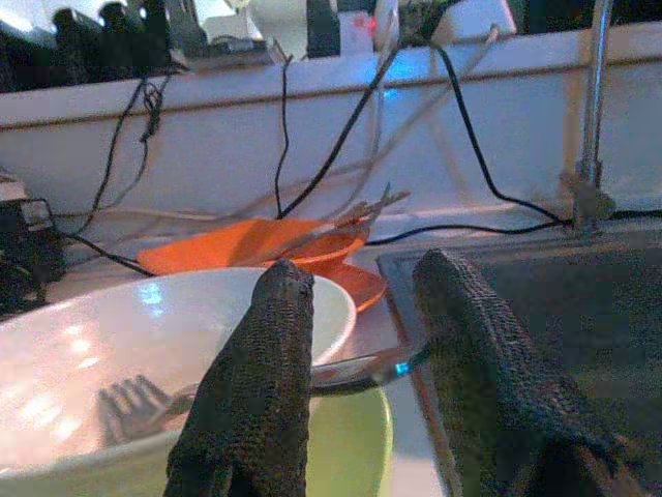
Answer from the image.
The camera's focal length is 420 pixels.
**30 cm — is pixel 631,34 closer than that to the camera? Answer yes or no.**
No.

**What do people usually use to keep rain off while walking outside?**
An umbrella

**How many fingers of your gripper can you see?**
I can see two gripper fingers.

**What's the range from the camera to pixel 309,163?**
Roughly 51.1 cm.

**depth check: pixel 567,78 beyond the fork @ 129,398? Answer yes or no.**
Yes.

**Checking: how far is pixel 103,165 from my camera right now?**
Roughly 52.6 cm.

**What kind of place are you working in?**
I am at a kitchen counter next to a sink.

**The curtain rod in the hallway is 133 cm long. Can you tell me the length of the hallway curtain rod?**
The hallway curtain rod is 133 cm long.

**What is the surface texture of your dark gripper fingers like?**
Fine, bumpy ridges

